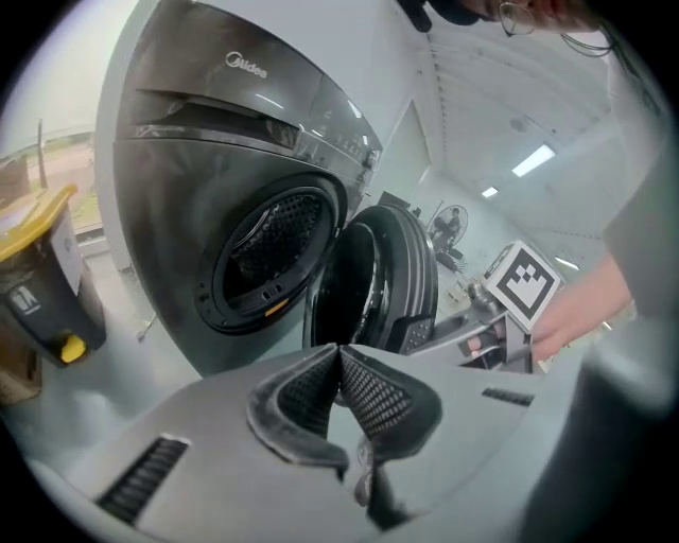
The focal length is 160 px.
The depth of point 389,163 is 250 cm.
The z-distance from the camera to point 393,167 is 265 cm.
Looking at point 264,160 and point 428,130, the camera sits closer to point 264,160.
